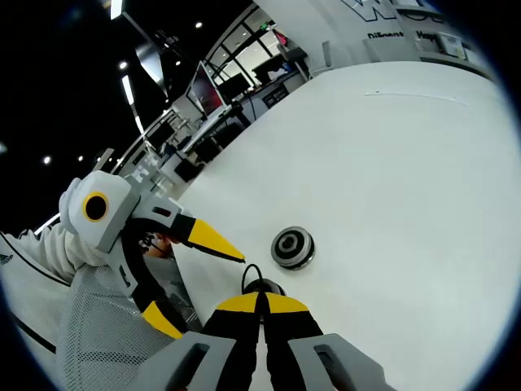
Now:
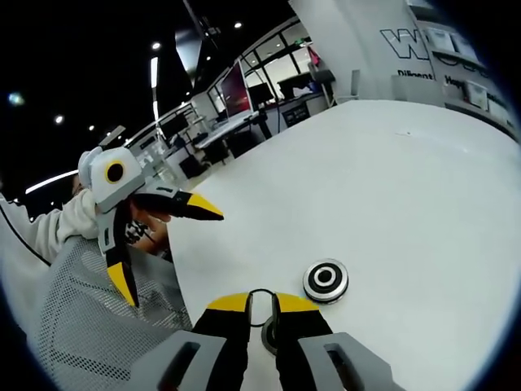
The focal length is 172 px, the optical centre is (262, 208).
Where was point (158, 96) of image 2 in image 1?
[138, 111]
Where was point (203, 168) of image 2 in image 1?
[198, 168]
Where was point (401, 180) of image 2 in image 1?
[369, 139]
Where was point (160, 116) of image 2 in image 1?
[145, 129]
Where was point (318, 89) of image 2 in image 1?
[293, 67]
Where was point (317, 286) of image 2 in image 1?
[282, 253]
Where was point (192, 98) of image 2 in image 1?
[173, 104]
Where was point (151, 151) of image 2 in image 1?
[144, 164]
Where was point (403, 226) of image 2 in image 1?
[370, 184]
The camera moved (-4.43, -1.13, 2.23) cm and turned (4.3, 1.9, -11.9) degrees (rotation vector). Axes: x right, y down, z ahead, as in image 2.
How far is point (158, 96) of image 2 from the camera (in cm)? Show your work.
Match in image 1: (138, 111)
Lens distortion: too large to triangulate
Estimated depth ≈ 297.9 cm
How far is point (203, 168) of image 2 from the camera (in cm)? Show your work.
Match in image 1: (198, 168)
Lens distortion: small
Without the rotation = (198, 168) rotated by (-4.3, -1.9, 11.9) degrees = (201, 168)
Parallax in x = 201 − 203 = -2 px, too small to triangulate
Estimated depth ≈ 317.3 cm
